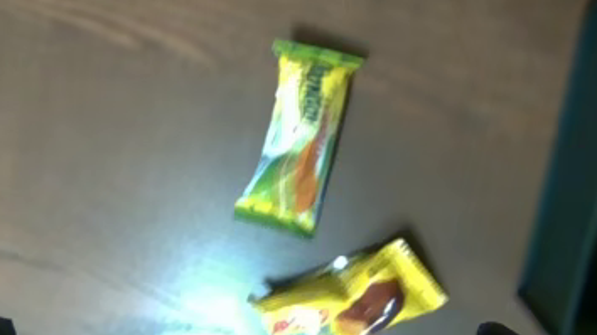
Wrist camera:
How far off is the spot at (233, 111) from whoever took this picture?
~38.2 centimetres

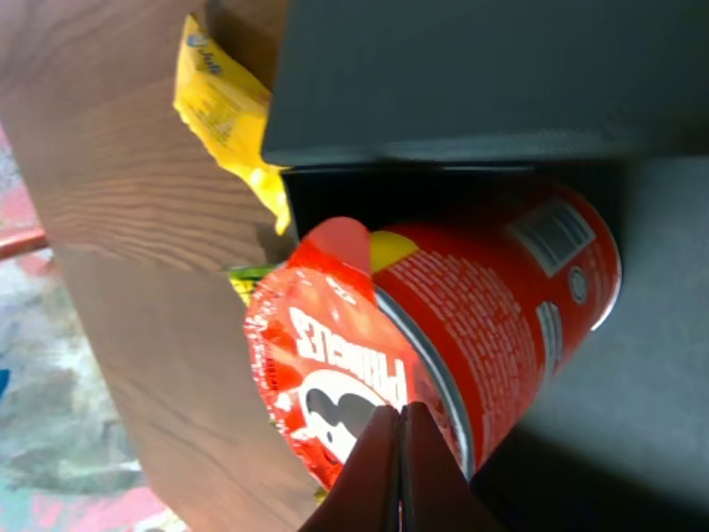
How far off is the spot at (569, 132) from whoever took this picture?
~7.8 centimetres

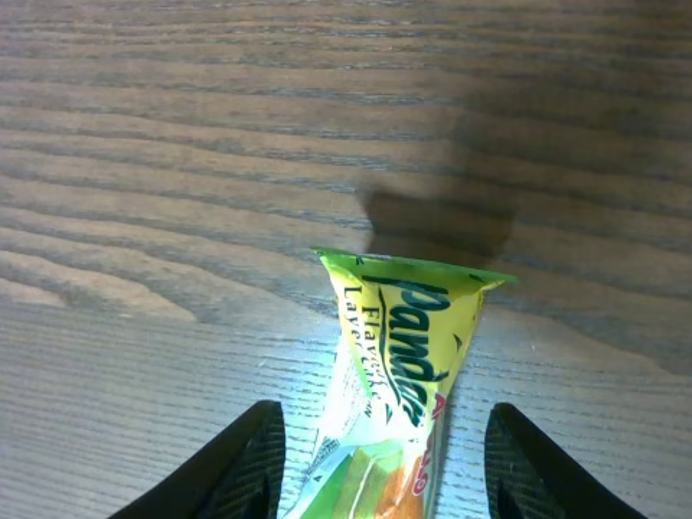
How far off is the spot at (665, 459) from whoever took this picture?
~13.9 centimetres

